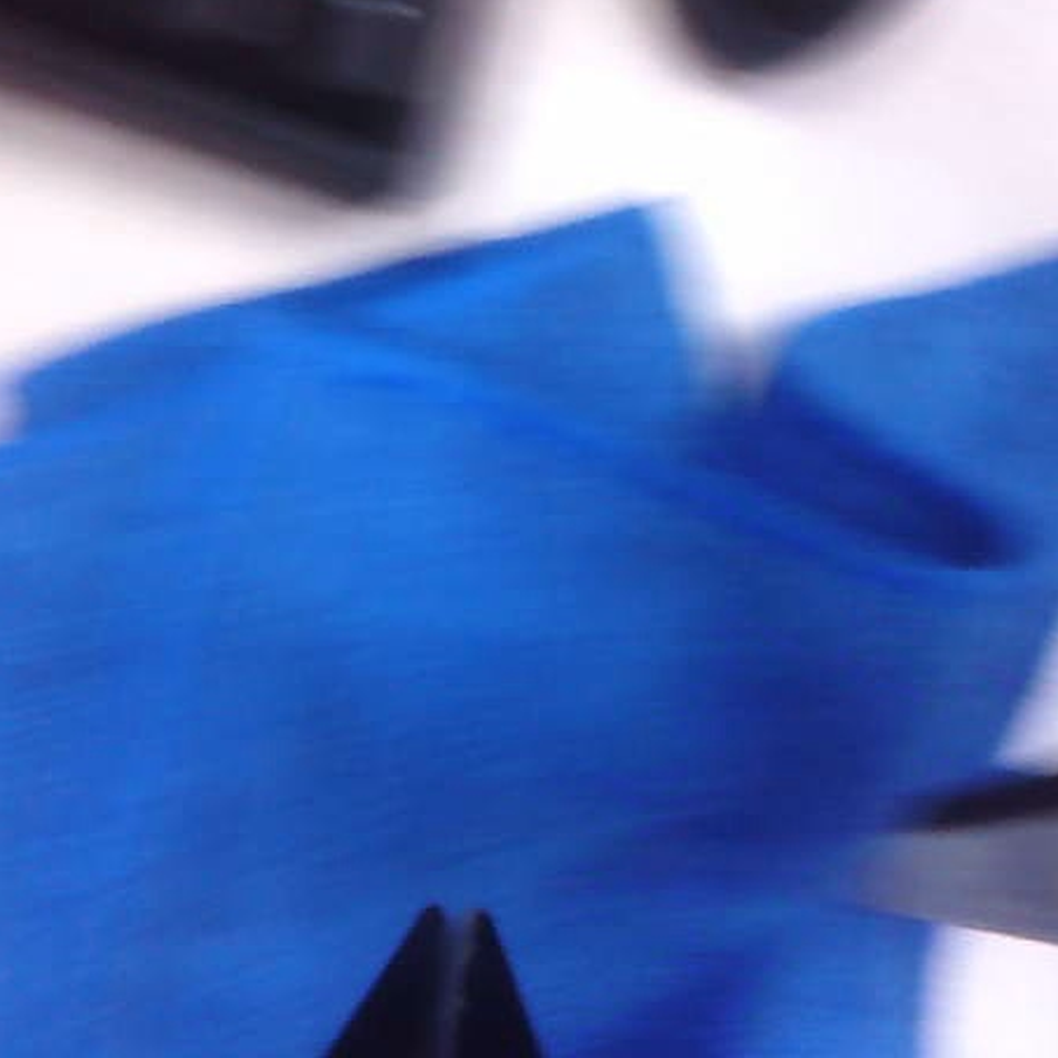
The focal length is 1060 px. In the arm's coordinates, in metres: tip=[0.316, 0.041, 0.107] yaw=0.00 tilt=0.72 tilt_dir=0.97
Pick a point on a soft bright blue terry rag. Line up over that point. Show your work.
Soft bright blue terry rag: pixel (375, 595)
Where the gripper would land: (274, 774)
Offset right in the image ~ 0.014 m
Offset up in the image ~ 0.028 m
Image right, in the arm's axes = (cos(yaw), sin(yaw)) = (cos(0.00), sin(0.00)) = (1.000, 0.000)
Image up, in the arm's axes = (-sin(yaw), cos(yaw)) = (0.000, 1.000)
Move = offset right * image right + offset up * image up = 0.014 * (1.000, 0.000) + 0.028 * (0.000, 1.000) = (0.014, 0.028) m
Target = tip + move = (0.316, 0.041) + (0.014, 0.028) = (0.330, 0.069) m
Length of the move = sqrt(0.014**2 + 0.028**2) = 0.031 m
Lined up before the move (within 0.02 m)? 0.031 >= 0.02, so no
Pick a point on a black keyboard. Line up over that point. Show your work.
Black keyboard: pixel (270, 50)
Where the gripper would land: (274, 774)
Offset right in the image ~ -0.012 m
Offset up in the image ~ 0.096 m
Image right, in the arm's axes = (cos(yaw), sin(yaw)) = (cos(0.00), sin(0.00)) = (1.000, 0.000)
Image up, in the arm's axes = (-sin(yaw), cos(yaw)) = (0.000, 1.000)
Move = offset right * image right + offset up * image up = -0.012 * (1.000, 0.000) + 0.096 * (0.000, 1.000) = (-0.012, 0.096) m
Target = tip + move = (0.316, 0.041) + (-0.012, 0.096) = (0.304, 0.137) m
Length of the move = sqrt((-0.012)**2 + 0.096**2) = 0.097 m
Lined up before the move (within 0.02 m)? 0.097 >= 0.02, so no
